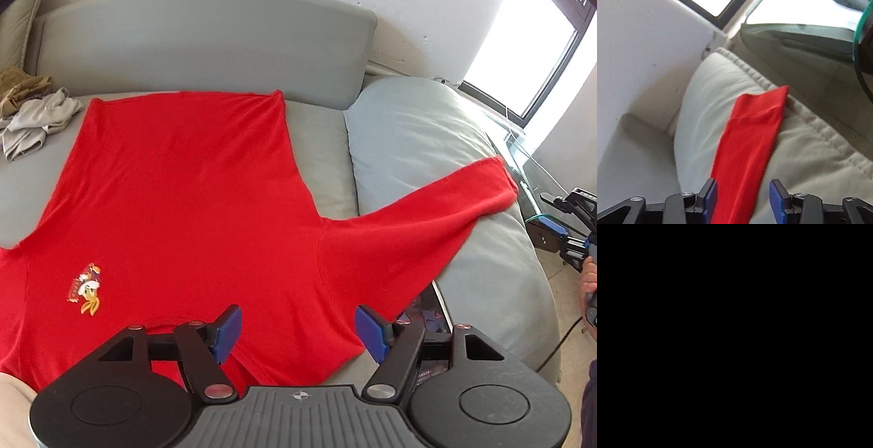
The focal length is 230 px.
Let me know whether the sleeve at column 749, row 154 is farther from the camera than 400mm.
no

how far away is the spot at column 665, row 10 from the camera in this shot
592mm

Camera distance of the spot at column 845, row 25?
332mm

quick q: the spot at column 862, row 181 farther from cam than the spot at column 751, row 182?
no

Of the spot at column 711, row 153 and the spot at column 603, row 134, is the latter farther from the camera?
yes

Work out how far the sleeve at column 749, row 154 is from the spot at column 711, row 153.
90mm

If I'm looking through this camera, how far away is the spot at column 823, row 211?
80mm

In the actual world, the spot at column 751, row 182 is how far from the spot at column 862, row 181?
116mm

